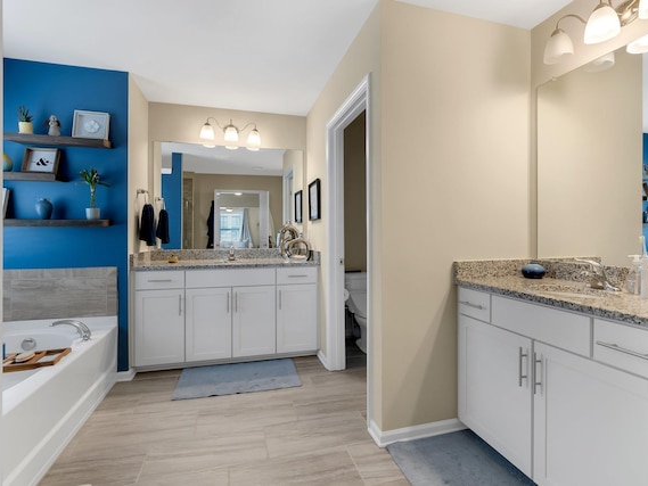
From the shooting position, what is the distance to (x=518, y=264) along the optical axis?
2.05 m

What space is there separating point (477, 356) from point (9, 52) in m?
3.71

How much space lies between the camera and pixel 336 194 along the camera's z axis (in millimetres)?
2728

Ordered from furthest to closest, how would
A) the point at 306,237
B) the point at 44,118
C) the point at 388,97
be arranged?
the point at 306,237 > the point at 44,118 > the point at 388,97

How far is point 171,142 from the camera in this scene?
3274 millimetres

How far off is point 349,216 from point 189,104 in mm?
1979

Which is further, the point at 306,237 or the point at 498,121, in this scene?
the point at 306,237

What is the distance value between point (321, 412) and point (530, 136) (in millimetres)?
2219

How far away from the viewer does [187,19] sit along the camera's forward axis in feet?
6.58

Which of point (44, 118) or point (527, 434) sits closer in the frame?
point (527, 434)

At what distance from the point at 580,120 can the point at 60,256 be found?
368cm

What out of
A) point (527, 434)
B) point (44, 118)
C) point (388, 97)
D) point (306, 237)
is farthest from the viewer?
point (306, 237)

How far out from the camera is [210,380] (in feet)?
8.66

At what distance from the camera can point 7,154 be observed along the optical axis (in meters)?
2.48

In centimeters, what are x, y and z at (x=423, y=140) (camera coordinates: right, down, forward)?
(56, -58, 187)

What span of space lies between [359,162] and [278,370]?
2.29 metres

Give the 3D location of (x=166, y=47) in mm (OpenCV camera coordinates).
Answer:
(-1096, -1366, 2297)

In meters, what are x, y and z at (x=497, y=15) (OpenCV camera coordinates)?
(1.03, -1.35, 1.95)

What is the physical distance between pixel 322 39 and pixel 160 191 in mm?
2125

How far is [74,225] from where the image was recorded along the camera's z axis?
2.50m

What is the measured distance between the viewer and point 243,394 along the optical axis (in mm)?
2417

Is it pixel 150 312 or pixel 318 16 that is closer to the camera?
pixel 318 16

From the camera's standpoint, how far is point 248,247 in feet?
11.9
